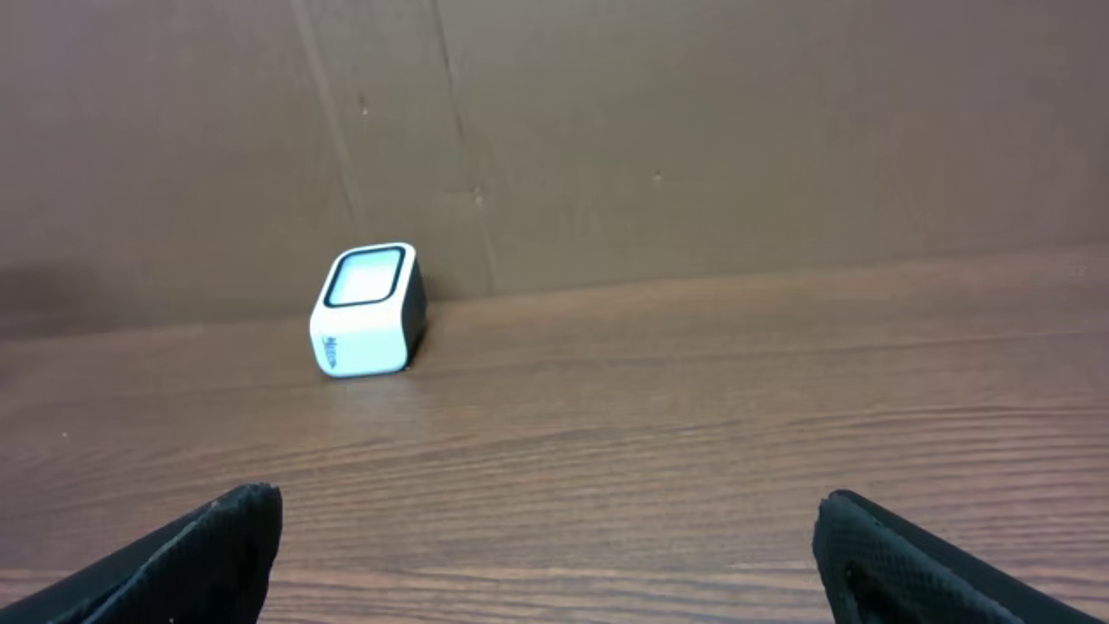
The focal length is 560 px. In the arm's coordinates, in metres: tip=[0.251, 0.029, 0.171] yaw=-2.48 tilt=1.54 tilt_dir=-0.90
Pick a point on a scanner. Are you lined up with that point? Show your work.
Scanner: at (369, 311)
Going straight down, the gripper lands: below the image
Gap right in the image ≈ -0.188 m
Gap up in the image ≈ 0.386 m
Image right, in the arm's axes = (cos(yaw), sin(yaw)) = (cos(-2.48), sin(-2.48)) = (-0.789, -0.614)
Image up, in the arm's axes = (-sin(yaw), cos(yaw)) = (0.614, -0.789)
Move = gap right × image right + gap up × image up = -0.188 × (-0.789, -0.614) + 0.386 × (0.614, -0.789) = (0.385, -0.189) m
Goal = tip + move = (0.251, 0.029) + (0.385, -0.189) = (0.636, -0.160) m
Length of the move = √(0.385² + (-0.189)²) = 0.429 m
Lined up (within 0.02 m)? 0.429 ≥ 0.02, so no
